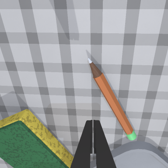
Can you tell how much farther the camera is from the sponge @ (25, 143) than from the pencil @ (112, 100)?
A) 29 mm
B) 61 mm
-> A)
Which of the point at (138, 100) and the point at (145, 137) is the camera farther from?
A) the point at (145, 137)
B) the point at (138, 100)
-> A)
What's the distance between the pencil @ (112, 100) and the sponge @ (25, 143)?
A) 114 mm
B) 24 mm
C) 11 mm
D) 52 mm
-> A)
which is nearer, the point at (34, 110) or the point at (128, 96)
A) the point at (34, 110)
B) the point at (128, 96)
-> B)
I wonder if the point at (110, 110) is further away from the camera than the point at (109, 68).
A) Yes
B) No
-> A)
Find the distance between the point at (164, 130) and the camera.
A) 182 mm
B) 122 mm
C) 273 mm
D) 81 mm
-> A)
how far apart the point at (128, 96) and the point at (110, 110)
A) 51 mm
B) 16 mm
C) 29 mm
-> C)
